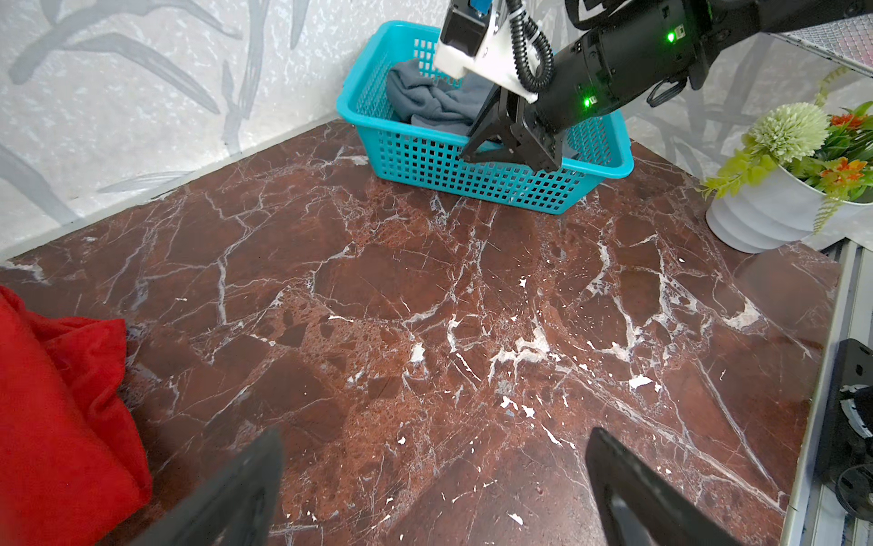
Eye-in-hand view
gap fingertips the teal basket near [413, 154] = 0.349 m.
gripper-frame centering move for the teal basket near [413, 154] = Left by 0.021 m, up by 0.038 m.
